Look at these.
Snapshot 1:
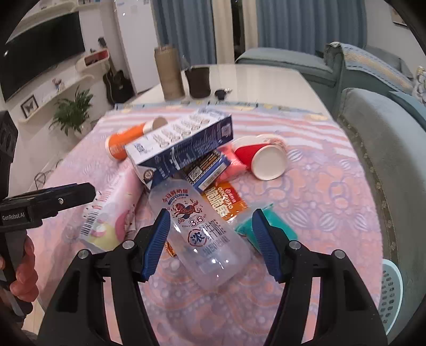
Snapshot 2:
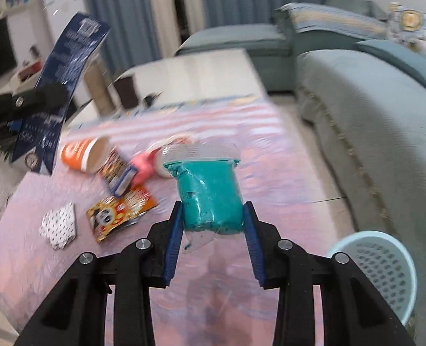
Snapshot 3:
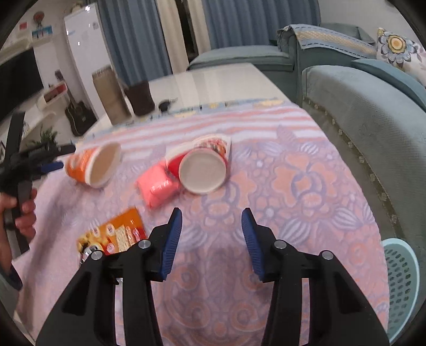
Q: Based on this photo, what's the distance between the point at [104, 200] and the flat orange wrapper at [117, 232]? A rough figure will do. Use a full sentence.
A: The 3D distance between the point at [104, 200] and the flat orange wrapper at [117, 232] comes to 7 centimeters.
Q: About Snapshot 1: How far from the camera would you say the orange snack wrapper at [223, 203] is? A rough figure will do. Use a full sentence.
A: The camera sees the orange snack wrapper at [223, 203] at a depth of 20 centimeters.
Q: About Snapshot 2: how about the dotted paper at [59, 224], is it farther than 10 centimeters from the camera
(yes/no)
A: yes
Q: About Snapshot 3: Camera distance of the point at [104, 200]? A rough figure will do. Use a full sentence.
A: From where the picture was taken, the point at [104, 200] is about 21 centimeters away.
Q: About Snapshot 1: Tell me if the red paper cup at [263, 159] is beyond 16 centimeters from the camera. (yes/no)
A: yes
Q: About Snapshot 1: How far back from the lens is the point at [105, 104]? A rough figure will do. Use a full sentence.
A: The estimated depth of the point at [105, 104] from the camera is 164 centimeters.
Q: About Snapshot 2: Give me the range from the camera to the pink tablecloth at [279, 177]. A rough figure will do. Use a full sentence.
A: The camera is separated from the pink tablecloth at [279, 177] by 26 centimeters.
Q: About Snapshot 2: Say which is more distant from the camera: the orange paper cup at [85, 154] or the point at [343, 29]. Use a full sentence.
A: Of the orange paper cup at [85, 154] and the point at [343, 29], the one farther from the camera is the point at [343, 29].
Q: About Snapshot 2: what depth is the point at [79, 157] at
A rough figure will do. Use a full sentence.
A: Seen from the camera, the point at [79, 157] lies at a depth of 32 centimeters.
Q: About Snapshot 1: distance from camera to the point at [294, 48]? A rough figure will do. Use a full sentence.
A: The point at [294, 48] appears at a camera distance of 138 centimeters.
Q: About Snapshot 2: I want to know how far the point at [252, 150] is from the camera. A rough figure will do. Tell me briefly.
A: The depth of the point at [252, 150] is 31 centimeters.
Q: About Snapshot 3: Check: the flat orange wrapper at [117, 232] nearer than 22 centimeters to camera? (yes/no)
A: yes
